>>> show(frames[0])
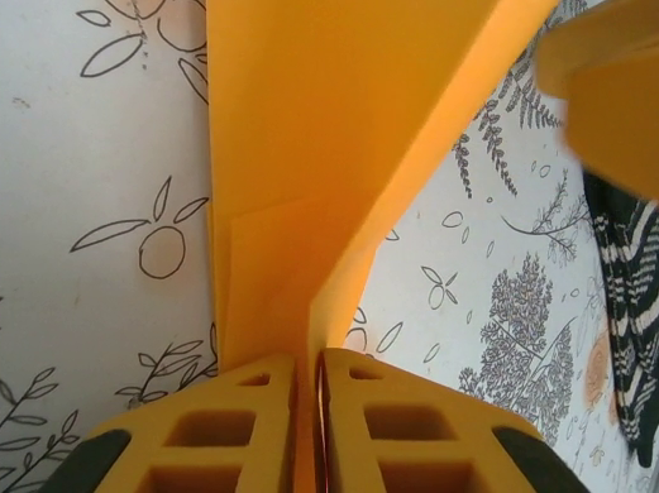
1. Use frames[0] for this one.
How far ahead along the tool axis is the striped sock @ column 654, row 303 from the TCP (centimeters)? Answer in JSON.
{"result_cm": 11.8}
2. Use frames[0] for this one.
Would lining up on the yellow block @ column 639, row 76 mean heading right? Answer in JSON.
{"result": true}
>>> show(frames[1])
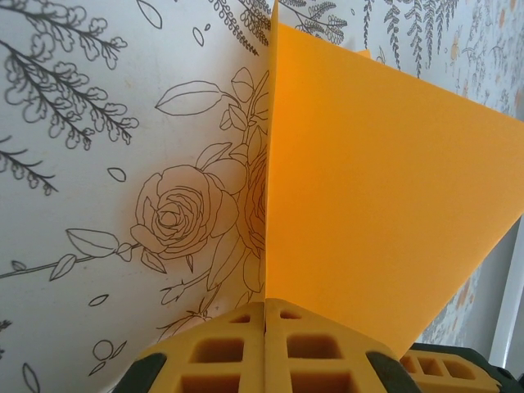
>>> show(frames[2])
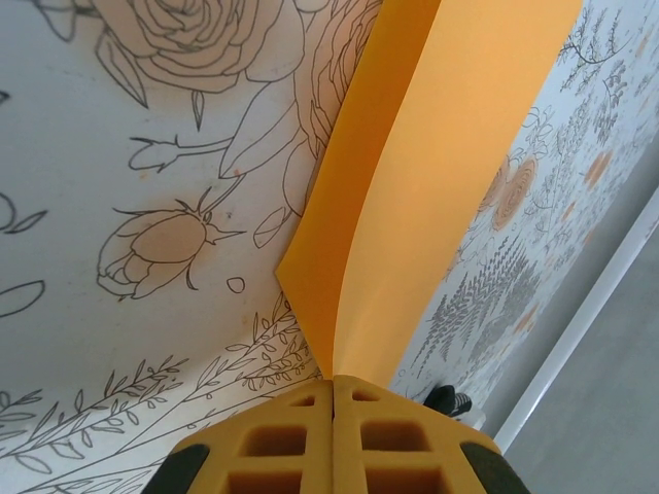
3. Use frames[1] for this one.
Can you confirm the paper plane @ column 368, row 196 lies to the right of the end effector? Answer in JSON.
{"result": true}
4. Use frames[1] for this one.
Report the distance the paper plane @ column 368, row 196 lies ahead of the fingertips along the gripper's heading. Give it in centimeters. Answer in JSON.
{"result_cm": 2.5}
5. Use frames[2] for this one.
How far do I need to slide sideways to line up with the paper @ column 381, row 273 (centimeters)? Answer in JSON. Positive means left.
{"left_cm": -1.3}
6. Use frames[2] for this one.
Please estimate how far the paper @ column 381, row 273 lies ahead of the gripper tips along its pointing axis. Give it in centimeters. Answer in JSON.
{"result_cm": 2.6}
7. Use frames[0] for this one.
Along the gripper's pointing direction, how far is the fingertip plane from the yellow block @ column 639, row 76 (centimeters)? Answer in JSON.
{"result_cm": 0.8}
